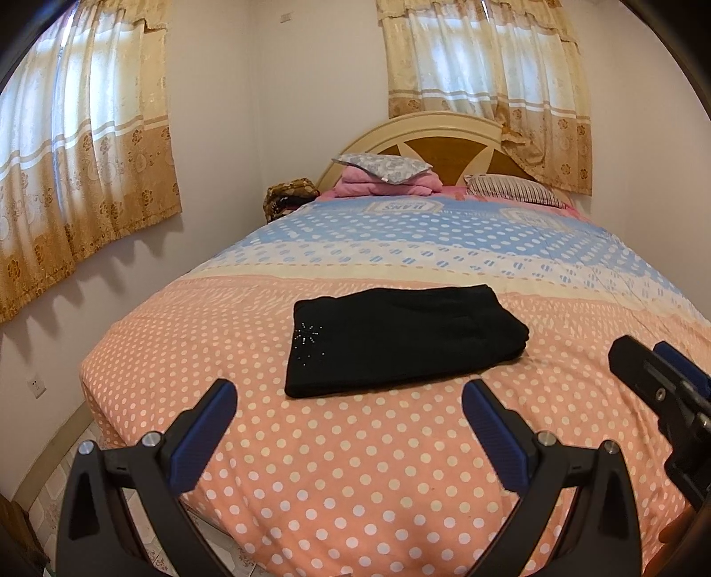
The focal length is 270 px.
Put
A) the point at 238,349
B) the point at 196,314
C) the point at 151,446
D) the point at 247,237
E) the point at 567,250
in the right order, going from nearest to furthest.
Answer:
1. the point at 151,446
2. the point at 238,349
3. the point at 196,314
4. the point at 567,250
5. the point at 247,237

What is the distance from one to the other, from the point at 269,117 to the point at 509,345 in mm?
2265

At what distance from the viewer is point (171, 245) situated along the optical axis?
1288 mm

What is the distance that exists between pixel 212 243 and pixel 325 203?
32.72 inches

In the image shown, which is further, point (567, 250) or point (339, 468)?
point (567, 250)

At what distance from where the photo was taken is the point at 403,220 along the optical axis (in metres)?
0.882

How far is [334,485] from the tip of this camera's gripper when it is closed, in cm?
13.2

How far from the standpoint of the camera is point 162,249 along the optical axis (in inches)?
48.46

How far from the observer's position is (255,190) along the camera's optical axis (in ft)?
6.292

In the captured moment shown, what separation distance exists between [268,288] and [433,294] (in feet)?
0.994

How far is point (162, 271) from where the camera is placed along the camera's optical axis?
1254 mm

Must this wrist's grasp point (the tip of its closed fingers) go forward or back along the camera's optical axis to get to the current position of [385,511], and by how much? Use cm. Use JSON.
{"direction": "forward", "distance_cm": 3.5}

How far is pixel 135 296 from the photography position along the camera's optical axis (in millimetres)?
1092

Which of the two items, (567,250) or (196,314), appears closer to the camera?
(196,314)

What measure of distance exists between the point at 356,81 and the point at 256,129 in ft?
2.872

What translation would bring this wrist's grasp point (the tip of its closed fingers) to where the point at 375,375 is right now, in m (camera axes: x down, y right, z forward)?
(0.039, 0.029, 0.142)

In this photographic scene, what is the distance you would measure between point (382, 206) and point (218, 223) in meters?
1.130

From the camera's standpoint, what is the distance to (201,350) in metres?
0.351

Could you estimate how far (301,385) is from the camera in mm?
268

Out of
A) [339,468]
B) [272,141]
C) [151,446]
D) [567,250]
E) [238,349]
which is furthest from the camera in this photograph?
[272,141]

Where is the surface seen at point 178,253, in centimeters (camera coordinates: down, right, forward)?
(-29.3, -98.6, 134.5)

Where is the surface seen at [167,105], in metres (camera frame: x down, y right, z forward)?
(-1.104, -1.006, 0.954)

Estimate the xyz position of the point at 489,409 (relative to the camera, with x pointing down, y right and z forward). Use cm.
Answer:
(3.6, 4.8, 7.9)

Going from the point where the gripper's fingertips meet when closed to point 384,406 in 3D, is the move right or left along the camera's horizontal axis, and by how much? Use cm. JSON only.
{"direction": "right", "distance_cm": 3.6}

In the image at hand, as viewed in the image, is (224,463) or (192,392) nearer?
(224,463)

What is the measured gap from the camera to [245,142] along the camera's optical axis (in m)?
1.704

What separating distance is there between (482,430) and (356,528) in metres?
0.151
